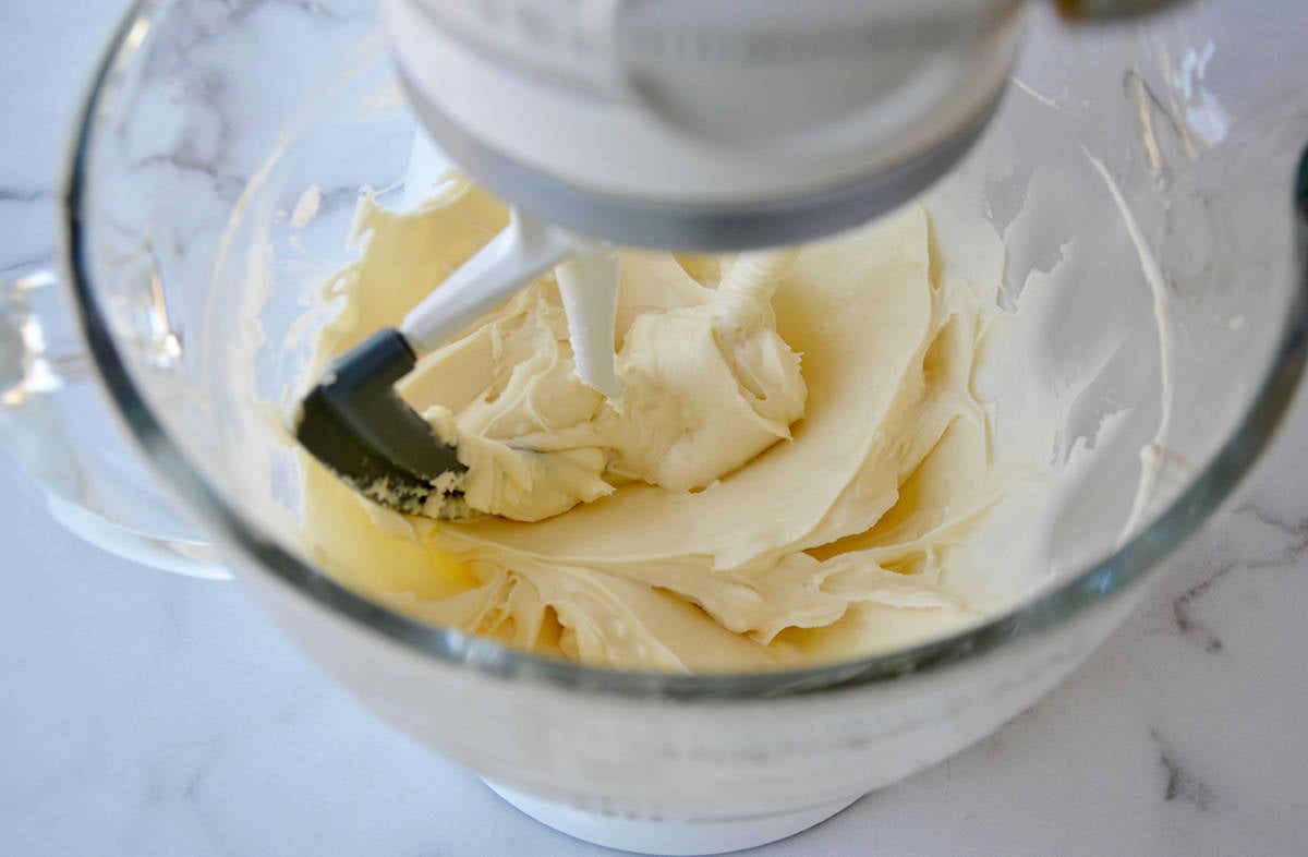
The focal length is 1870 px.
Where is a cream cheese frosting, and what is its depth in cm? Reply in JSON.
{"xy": [700, 449], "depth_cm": 38.9}
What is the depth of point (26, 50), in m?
0.480
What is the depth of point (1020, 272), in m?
0.397
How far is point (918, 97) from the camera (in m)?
0.247
